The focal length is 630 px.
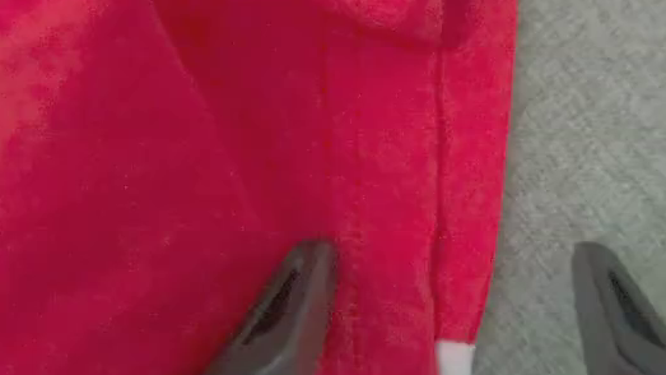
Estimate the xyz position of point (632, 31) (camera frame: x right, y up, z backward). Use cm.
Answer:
(5.8, 3.1, -11.5)

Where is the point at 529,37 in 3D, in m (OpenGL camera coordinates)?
(0.037, 0.028, -0.114)

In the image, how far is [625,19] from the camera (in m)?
0.115

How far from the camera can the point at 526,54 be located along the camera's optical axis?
114 mm

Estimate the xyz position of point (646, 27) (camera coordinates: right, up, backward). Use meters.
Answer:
(0.061, 0.032, -0.115)

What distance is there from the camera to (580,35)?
0.376ft

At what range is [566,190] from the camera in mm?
115

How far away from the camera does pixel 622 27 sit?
11.5 cm

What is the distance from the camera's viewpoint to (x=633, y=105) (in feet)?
0.376

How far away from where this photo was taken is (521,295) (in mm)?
115

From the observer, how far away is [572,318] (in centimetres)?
11.4

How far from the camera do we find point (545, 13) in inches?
4.52
